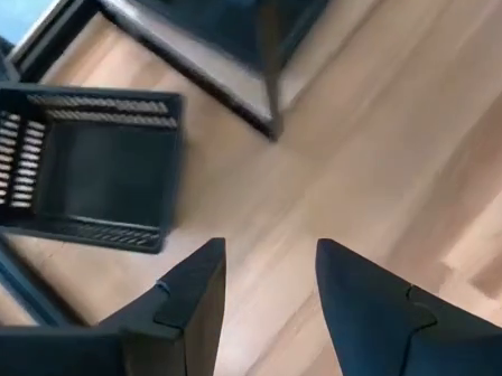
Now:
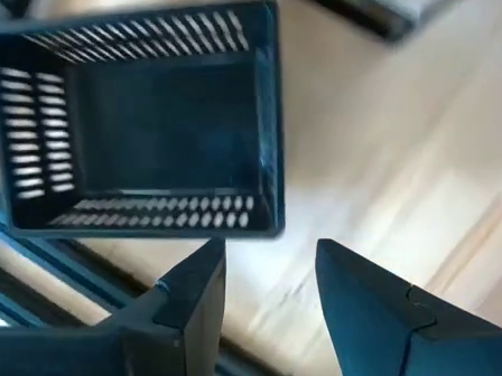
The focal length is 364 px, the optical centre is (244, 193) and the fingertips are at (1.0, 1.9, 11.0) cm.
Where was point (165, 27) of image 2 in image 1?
[120, 104]
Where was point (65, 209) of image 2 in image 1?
[19, 217]
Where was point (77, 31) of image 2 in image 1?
[60, 96]
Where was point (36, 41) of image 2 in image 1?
[33, 99]
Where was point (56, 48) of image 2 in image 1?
[47, 106]
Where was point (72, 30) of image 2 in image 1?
[60, 96]
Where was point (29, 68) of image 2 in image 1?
[24, 116]
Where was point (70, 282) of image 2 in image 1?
[2, 281]
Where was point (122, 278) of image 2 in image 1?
[45, 285]
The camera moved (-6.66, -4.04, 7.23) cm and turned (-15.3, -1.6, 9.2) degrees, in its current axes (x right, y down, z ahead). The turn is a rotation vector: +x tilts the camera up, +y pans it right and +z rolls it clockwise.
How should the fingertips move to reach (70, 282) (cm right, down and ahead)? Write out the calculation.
In image 1: (2, 281)
Lens distortion: small
Corrected for the turn = (2, 281) rotated by (15.3, 1.6, -9.2) degrees = (34, 216)
Shift in y = 216 - 282 = -66 px
Pixels from centre = 216 - 193 = 23 px
Depth = (focal length · move down - pixels from centre · move ahead) / shift = (364 · (-4.04) - 23 · 7.23) / (-66) = (-1470.56 - 166.29) / (-66) = -1636.85 / (-66) = 24.8 cm
Right of the camera = (x - centre x) · depth / focal length = (70 - 244) · 24.8 / 364 = -11.9 cm
Down from the camera = (y - centre y) · depth / focal length = (282 - 193) · 24.8 / 364 = 6.1 cm
From the fingertips = (right, down, depth) - fingertips = (-11.9, 6.1, 24.8) - (1.0, 1.9, 11.0) = (-12.9, 4.2, 13.8) cm
Between the fingers? no
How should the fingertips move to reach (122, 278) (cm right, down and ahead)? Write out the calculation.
In image 1: (45, 285)
Lens distortion: small
Corrected for the turn = (45, 285) rotated by (15.3, 1.6, -9.2) degrees = (74, 214)
Shift in y = 214 - 278 = -64 px
Pixels from centre = 214 - 193 = 21 px
Depth = (focal length · move down - pixels from centre · move ahead) / shift = (364 · (-4.04) - 21 · 7.23) / (-64) = (-1470.56 - 151.83) / (-64) = -1622.39 / (-64) = 25.3 cm
Right of the camera = (x - centre x) · depth / focal length = (122 - 244) · 25.3 / 364 = -8.5 cm
Down from the camera = (y - centre y) · depth / focal length = (278 - 193) · 25.3 / 364 = 5.9 cm
From the fingertips = (right, down, depth) - fingertips = (-8.5, 5.9, 25.3) - (1.0, 1.9, 11.0) = (-9.5, 4.0, 14.3) cm
Between the fingers? no
